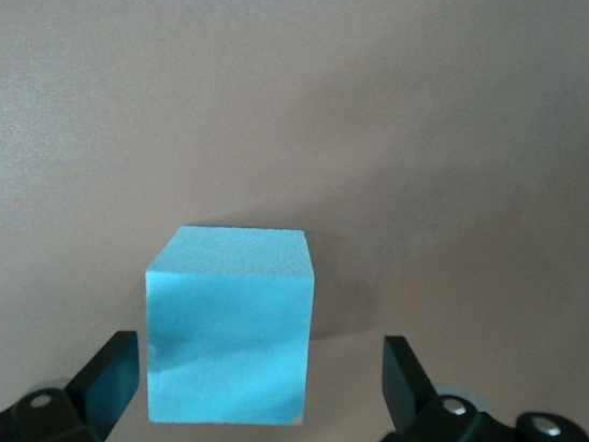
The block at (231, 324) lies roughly 0.03 m from the fingertips.
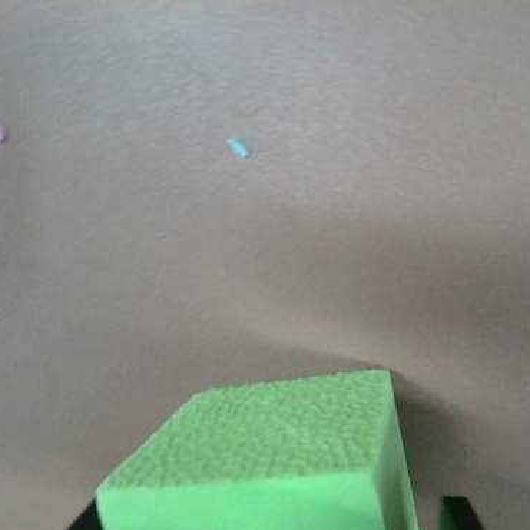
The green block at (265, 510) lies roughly 0.06 m from the fingertips.
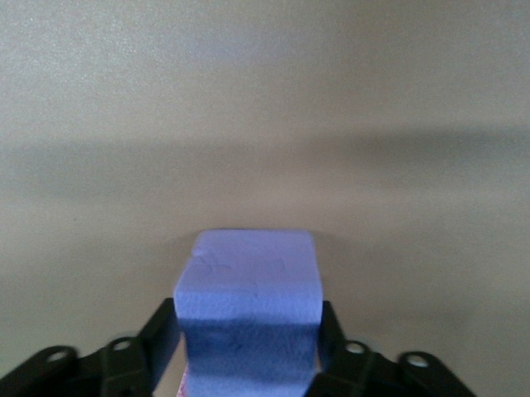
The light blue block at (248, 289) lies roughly 0.05 m from the fingertips.
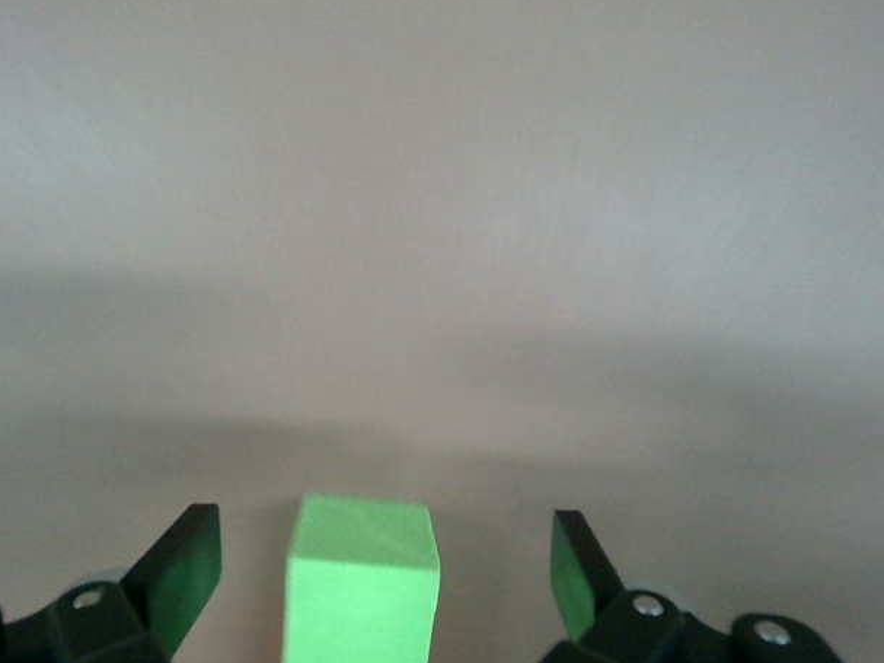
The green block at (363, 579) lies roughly 0.07 m from the fingertips.
